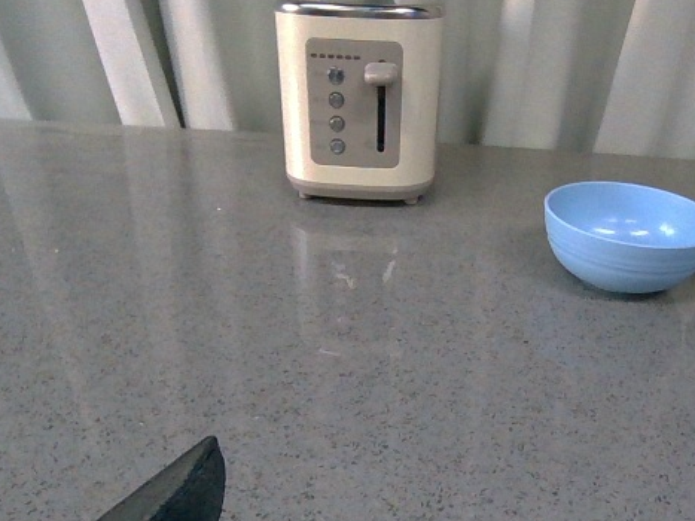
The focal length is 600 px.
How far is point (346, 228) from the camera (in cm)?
55.0
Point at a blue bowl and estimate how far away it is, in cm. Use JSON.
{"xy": [604, 222], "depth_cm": 50.9}
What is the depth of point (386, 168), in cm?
55.8
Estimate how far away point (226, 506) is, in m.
0.271
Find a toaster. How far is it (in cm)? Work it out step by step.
Location: (359, 46)
Edge pixels: (280, 88), (436, 97)
Size in the image = sqrt((436 - 280)**2 + (97 - 88)**2) = 156 px
Real size ~ 14.1 cm
Depth = focal length * real size / size in the image = 600 * 14.1 / 156 = 54.2 cm
